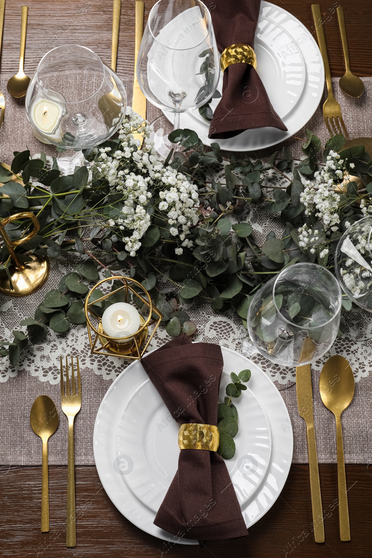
The 3D distance between the gold spoon at 337,404 and the white dinner plate at 126,464 comes to 25 centimetres.
The depth at the gold spoon at 337,404 is 68 centimetres.
The z-distance from the camera to the brown fabric napkin at 197,469 is 62 centimetres.
The z-distance from the camera to the gold knife at 310,431 is 66 centimetres.
The range from the camera to the white dinner plate at 126,464 is 63 centimetres.
The Euclidean distance from the point at 338,434 to the brown fabric napkin at 197,469 measures 18 centimetres.
